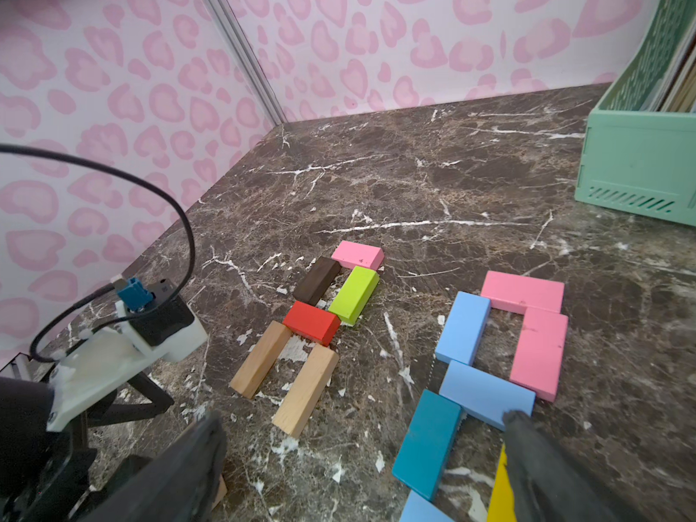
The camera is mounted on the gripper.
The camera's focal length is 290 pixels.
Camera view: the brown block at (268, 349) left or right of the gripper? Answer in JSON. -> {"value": "left"}
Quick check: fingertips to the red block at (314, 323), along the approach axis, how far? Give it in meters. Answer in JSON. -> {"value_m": 0.188}
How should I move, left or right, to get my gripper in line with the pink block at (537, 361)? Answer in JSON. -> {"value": "right"}
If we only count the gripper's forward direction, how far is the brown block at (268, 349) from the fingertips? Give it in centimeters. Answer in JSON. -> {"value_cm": 17.8}
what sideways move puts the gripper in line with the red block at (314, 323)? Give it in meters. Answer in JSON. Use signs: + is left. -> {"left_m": 0.052}
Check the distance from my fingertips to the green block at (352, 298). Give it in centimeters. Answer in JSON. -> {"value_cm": 22.0}
